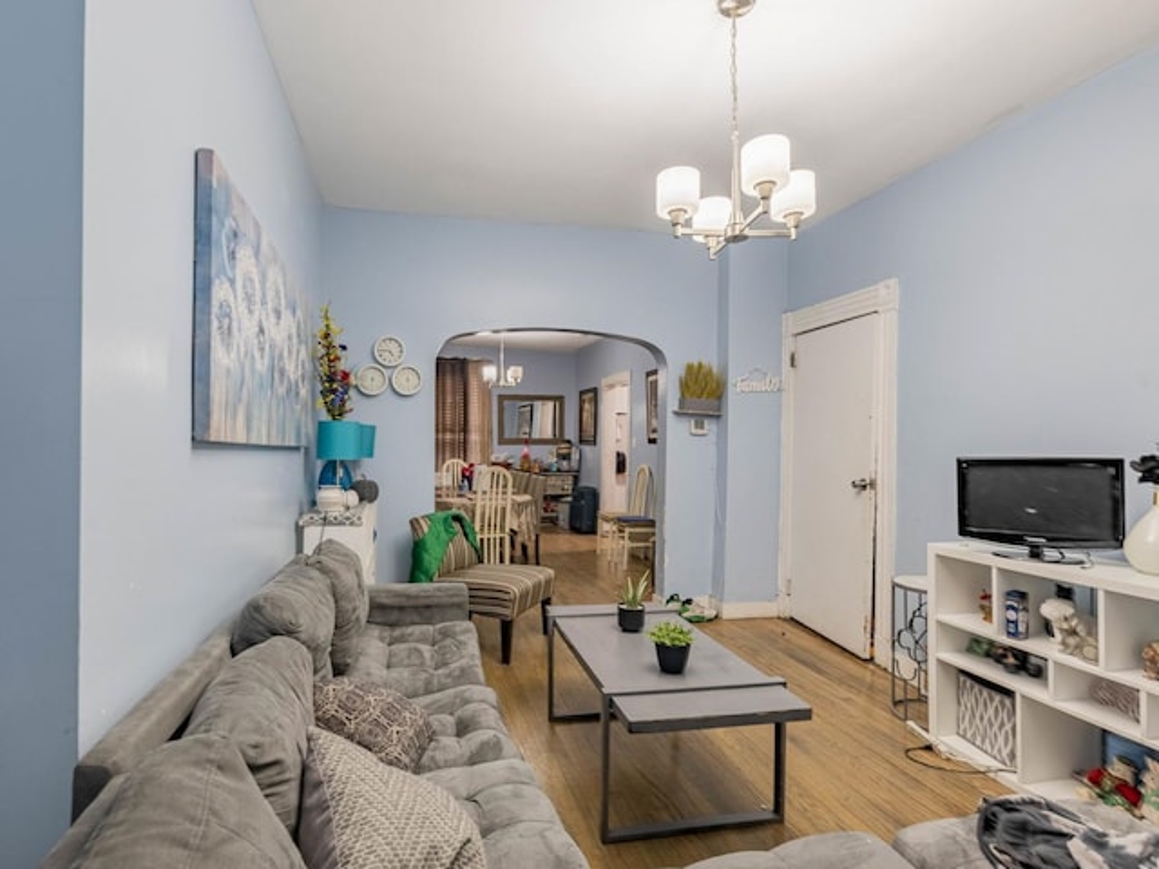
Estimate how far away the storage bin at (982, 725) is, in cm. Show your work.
Opposite edges: (959, 672), (1013, 767)
True size: about 45.1 cm
Size in the image = sqrt((1013 - 959)^2 + (767 - 672)^2) = 109 px
Focal length: about 670 px
Distance = focal length * true size / size in the image = 670 * 45.1 / 109 = 277.2 cm
